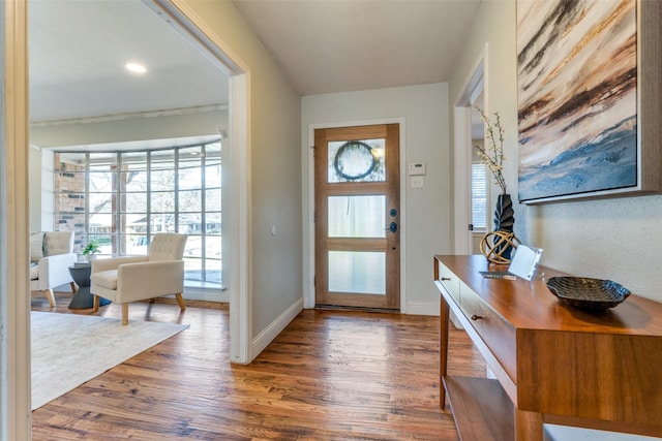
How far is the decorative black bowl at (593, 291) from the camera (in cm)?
66.1
